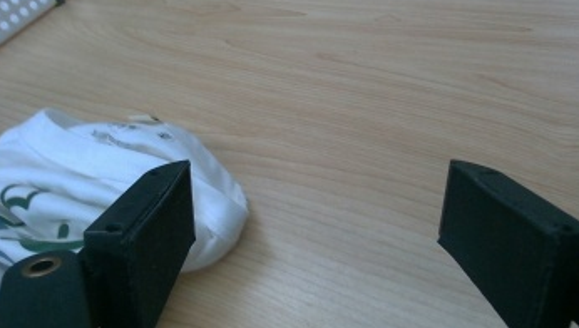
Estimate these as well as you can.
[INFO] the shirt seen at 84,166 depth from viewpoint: 17 cm
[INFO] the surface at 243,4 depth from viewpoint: 36 cm
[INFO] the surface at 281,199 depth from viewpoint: 21 cm
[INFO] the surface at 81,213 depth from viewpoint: 16 cm
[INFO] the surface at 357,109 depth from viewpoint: 24 cm
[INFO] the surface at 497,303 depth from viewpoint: 8 cm
